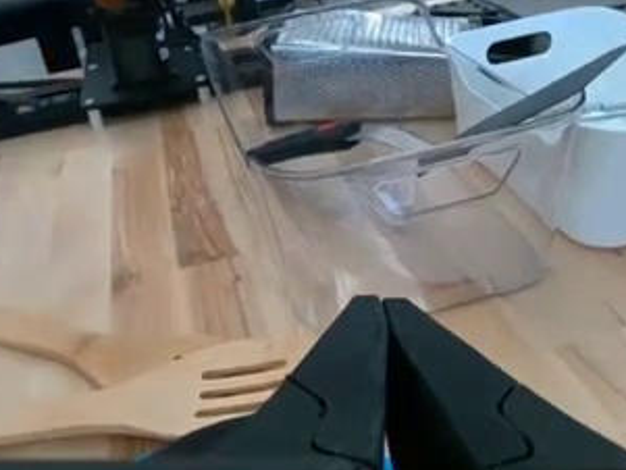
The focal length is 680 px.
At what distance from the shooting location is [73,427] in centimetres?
32.5

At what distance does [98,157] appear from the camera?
0.593 meters

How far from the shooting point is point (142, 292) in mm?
419

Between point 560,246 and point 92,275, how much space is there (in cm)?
29.5

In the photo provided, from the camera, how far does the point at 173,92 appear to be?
2.147ft

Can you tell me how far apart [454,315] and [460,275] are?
25 mm

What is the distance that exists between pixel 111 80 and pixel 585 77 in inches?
19.74

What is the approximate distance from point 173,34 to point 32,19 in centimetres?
29.9

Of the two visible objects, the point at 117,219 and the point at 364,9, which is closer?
the point at 117,219

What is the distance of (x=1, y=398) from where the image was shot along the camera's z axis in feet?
1.171

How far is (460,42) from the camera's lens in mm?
503

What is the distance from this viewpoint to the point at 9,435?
1.084ft

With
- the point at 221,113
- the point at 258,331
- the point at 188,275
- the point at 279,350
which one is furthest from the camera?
the point at 221,113

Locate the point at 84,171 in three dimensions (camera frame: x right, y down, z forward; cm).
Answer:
(-19.4, -5.4, 57.2)

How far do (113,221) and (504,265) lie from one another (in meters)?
0.280

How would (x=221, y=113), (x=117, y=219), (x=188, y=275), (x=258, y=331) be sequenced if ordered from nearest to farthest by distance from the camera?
(x=258, y=331)
(x=188, y=275)
(x=117, y=219)
(x=221, y=113)

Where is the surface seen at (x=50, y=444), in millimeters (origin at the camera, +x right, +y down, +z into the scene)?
(-125, 100, 328)

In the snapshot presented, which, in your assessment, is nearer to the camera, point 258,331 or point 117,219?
point 258,331

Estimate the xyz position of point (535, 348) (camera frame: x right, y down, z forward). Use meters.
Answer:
(0.111, 0.056, 0.338)

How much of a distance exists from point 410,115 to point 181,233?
0.223m

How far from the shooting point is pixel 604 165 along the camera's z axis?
35.9cm

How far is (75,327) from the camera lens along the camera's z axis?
39.8 centimetres

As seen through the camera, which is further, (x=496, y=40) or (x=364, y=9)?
(x=364, y=9)
